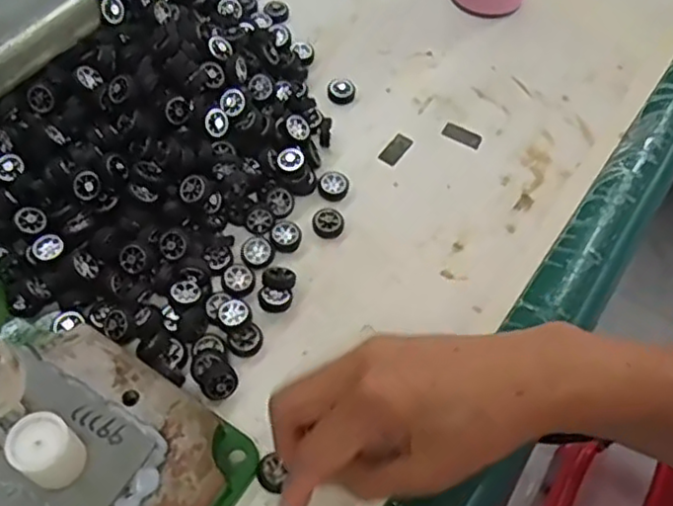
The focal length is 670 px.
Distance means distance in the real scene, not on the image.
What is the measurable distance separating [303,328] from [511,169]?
0.19 metres

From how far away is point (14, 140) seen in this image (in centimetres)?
41.0

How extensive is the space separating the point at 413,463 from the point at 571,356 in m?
0.09

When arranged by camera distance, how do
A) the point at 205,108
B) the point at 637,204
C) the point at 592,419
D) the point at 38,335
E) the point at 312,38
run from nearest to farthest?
1. the point at 592,419
2. the point at 38,335
3. the point at 205,108
4. the point at 637,204
5. the point at 312,38

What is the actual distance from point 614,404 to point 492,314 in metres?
0.11

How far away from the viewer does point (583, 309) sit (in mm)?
415

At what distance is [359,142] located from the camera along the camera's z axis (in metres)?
0.47

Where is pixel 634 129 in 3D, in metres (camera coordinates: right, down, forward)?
(0.218, -0.090, 0.491)

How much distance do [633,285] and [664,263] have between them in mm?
80

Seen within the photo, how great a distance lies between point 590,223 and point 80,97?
336 millimetres

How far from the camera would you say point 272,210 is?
421mm

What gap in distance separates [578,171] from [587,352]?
190 mm

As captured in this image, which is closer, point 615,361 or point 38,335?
point 615,361

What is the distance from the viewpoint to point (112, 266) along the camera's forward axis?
0.38 m

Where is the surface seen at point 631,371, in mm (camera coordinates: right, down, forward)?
(136, 54, 309)

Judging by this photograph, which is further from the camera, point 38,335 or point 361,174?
point 361,174

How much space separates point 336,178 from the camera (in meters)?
0.44

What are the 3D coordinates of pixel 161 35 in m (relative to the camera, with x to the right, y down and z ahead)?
(-0.113, -0.141, 0.433)

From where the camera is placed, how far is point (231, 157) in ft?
1.35

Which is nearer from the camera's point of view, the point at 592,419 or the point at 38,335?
the point at 592,419

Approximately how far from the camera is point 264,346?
385 mm

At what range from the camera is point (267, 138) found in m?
0.43

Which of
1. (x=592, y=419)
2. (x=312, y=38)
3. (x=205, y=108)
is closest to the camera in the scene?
(x=592, y=419)
